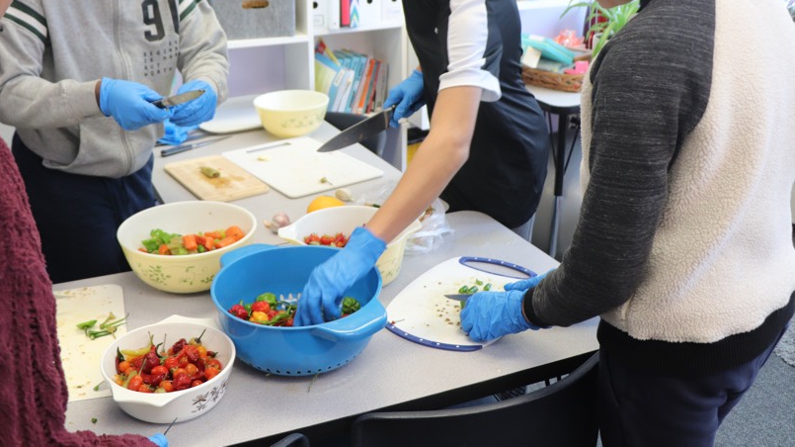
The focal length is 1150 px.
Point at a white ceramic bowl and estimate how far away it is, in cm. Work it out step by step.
Location: (182, 224)
Opposite edges: (125, 259), (256, 220)
Size in pixels = sqrt((256 - 125)^2 + (259 - 220)^2) = 137 px
True size: about 26.7 cm
Distance = focal length * true size / size in pixels = 1150 * 26.7 / 137 = 224.1 cm
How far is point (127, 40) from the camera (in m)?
2.546
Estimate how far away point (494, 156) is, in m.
2.471
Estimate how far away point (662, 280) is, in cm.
173.7
